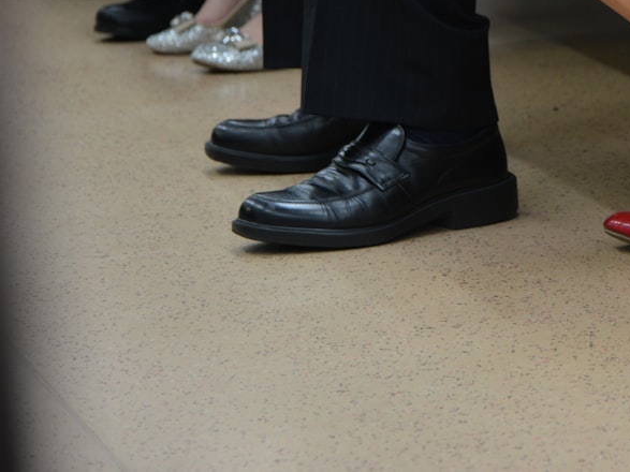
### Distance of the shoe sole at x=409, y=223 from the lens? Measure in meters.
Around 1.886 meters.

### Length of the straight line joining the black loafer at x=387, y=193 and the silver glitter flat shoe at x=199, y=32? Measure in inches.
~33.7 inches

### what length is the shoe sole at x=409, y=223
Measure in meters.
It's about 0.274 meters long.

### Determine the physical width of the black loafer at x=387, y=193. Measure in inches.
About 4.4 inches.

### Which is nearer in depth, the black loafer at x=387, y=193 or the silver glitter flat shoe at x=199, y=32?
The black loafer is in front.

